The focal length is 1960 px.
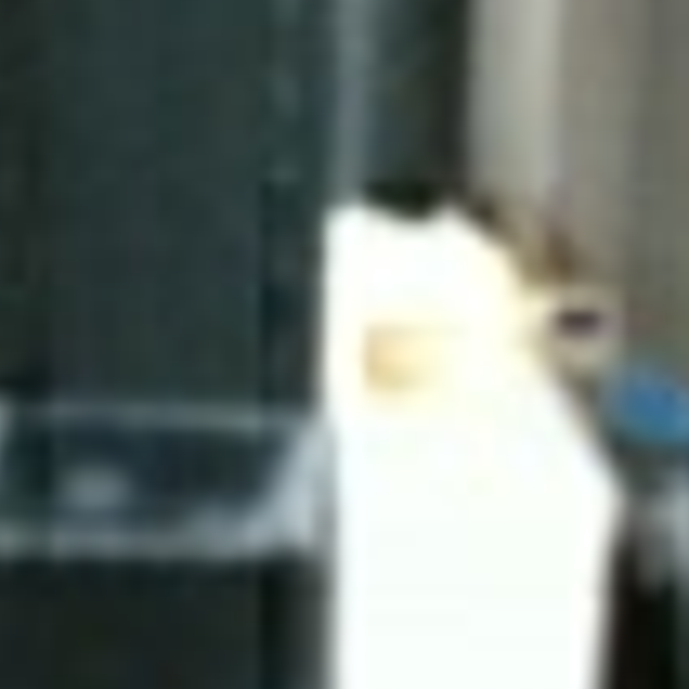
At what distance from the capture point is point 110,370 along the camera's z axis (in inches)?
9.14

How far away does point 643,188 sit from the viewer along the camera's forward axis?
0.701ft

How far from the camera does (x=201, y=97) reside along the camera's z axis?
21.3 centimetres

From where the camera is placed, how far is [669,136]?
0.210 metres

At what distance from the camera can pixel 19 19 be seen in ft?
1.298

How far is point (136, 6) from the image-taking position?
0.728 ft

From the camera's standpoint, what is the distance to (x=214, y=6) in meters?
0.209
